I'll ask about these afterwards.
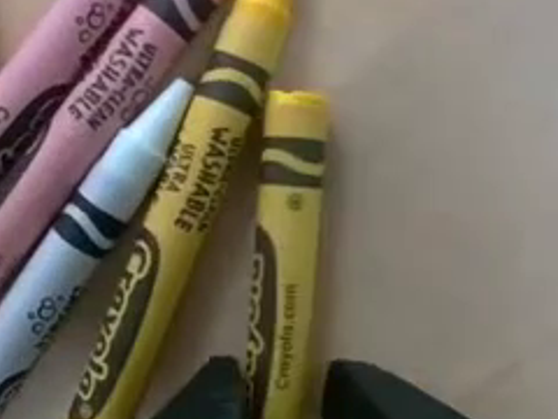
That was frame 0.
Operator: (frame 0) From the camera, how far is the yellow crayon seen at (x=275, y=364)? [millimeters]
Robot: Roughly 96 mm.
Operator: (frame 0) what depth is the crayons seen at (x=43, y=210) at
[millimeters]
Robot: Roughly 101 mm.
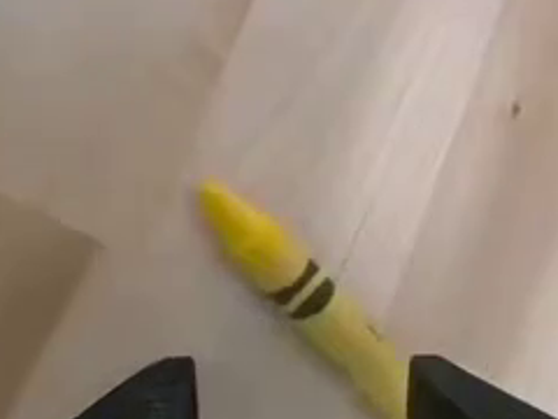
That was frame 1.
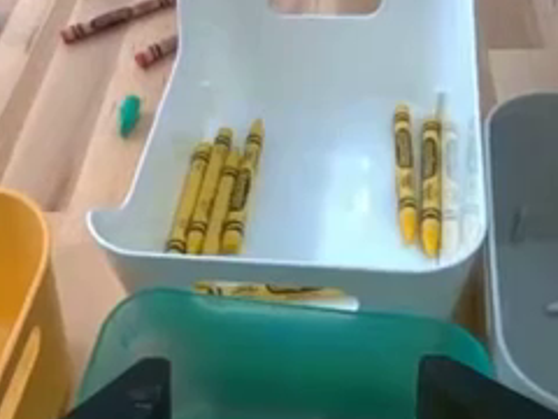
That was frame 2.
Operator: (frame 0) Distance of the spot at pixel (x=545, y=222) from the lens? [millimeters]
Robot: Roughly 104 mm.
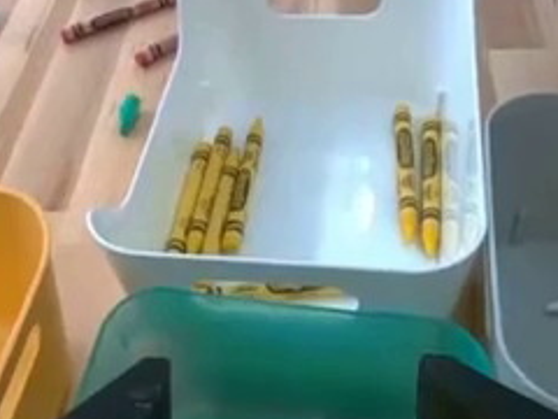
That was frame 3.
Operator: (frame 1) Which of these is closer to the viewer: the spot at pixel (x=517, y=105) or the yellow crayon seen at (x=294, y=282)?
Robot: The yellow crayon seen at (x=294, y=282).
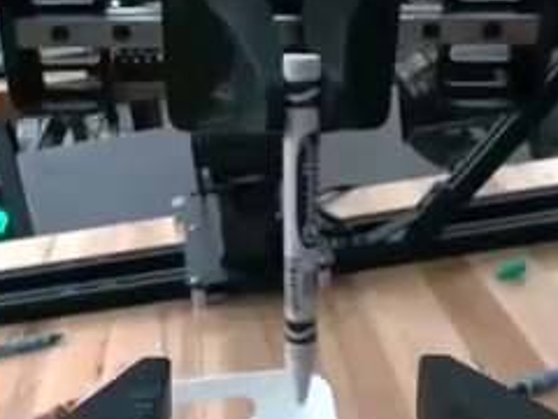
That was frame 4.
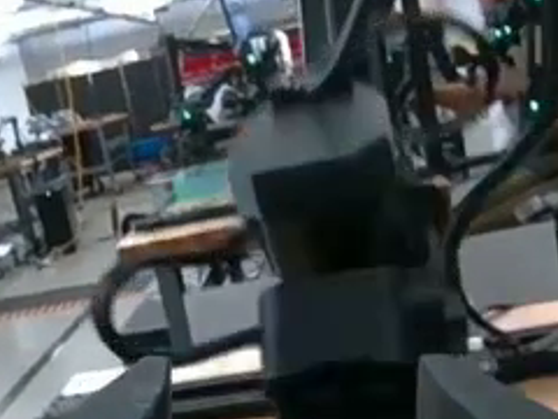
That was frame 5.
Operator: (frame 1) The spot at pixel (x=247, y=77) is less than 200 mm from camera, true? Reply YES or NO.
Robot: YES.
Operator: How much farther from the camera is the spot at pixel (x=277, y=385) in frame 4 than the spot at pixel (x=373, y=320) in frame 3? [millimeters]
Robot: 149 mm.
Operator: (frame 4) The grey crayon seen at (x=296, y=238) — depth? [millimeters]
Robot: Roughly 188 mm.
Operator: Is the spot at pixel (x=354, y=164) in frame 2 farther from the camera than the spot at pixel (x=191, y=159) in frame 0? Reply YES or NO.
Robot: YES.
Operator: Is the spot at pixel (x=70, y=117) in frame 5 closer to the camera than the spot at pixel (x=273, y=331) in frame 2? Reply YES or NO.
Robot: NO.
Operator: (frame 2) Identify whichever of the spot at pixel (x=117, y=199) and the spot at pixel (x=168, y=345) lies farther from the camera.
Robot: The spot at pixel (x=117, y=199).
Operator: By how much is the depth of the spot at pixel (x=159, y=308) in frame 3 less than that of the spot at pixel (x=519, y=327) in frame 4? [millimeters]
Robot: 290 mm.
